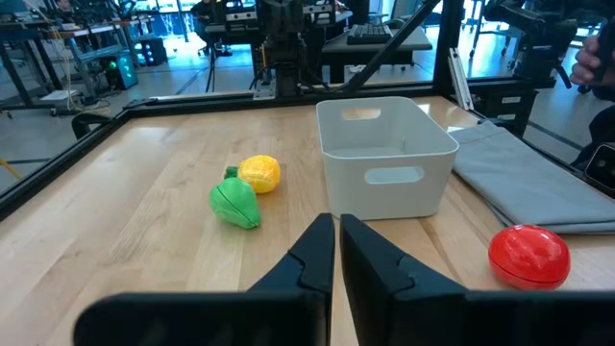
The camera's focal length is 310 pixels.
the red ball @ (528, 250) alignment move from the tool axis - 15.9 cm to the right; 8.1 cm down
